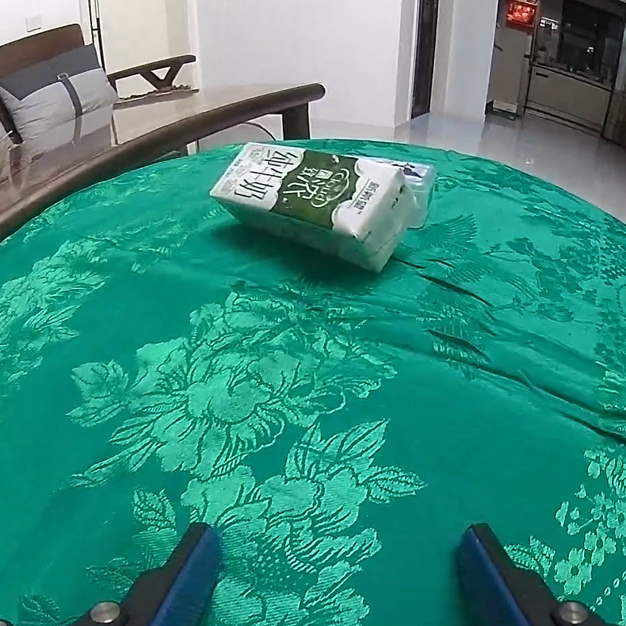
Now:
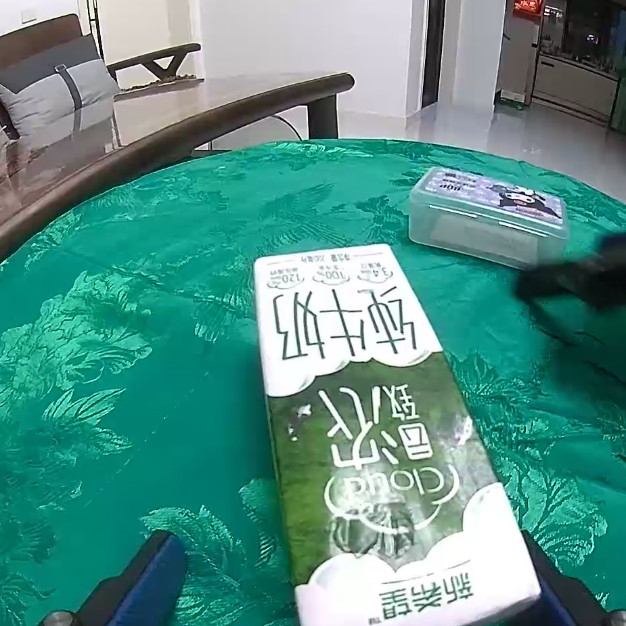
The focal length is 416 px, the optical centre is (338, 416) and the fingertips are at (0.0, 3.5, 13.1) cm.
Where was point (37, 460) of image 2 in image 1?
[16, 350]
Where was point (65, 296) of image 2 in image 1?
[51, 256]
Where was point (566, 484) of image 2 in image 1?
[366, 345]
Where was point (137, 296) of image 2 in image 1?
[100, 252]
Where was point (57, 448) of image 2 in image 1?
[31, 341]
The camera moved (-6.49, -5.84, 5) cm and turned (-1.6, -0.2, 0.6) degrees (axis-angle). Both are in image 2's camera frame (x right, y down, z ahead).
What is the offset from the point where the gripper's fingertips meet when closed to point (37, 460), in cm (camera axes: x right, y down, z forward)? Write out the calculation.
Same point in image 1: (16, 350)
Lens distortion: too large to triangulate
Estimated depth ≈ 13.2 cm
Right of the camera ≈ -11.9 cm
Down from the camera ≈ 1.7 cm
From the fingertips = (right, down, depth) − fingertips = (-11.9, 1.7, 13.2) − (0.0, 3.5, 13.1) = (-11.9, -1.8, 0.1) cm
Between the fingers? no
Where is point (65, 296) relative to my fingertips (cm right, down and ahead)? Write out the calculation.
Same point in image 1: (51, 256)
Lens distortion: too large to triangulate
Estimated depth ≈ 19.7 cm
Right of the camera ≈ -16.0 cm
Down from the camera ≈ -7.0 cm
From the fingertips = (right, down, depth) − fingertips = (-16.0, -7.0, 19.7) − (0.0, 3.5, 13.1) = (-16.0, -10.5, 6.6) cm
Between the fingers? no
